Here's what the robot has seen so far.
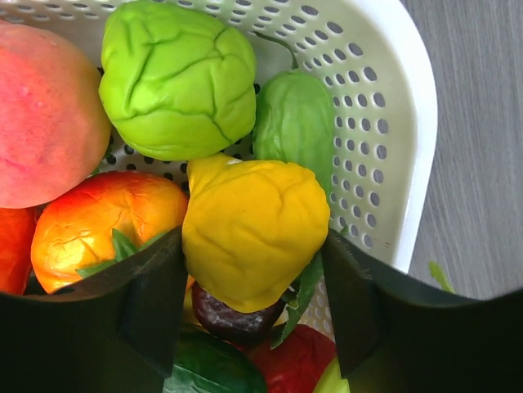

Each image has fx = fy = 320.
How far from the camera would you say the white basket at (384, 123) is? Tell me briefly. Approximately 5 inches.
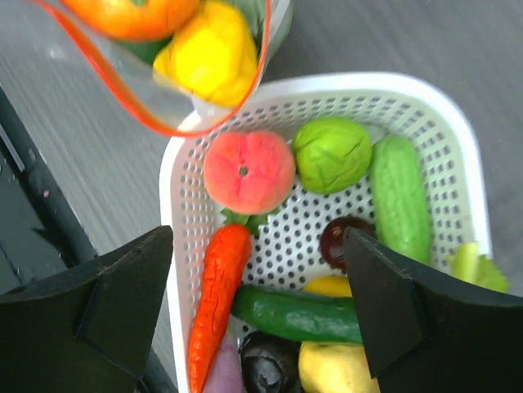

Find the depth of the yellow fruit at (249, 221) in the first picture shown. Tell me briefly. Depth: 5 inches.
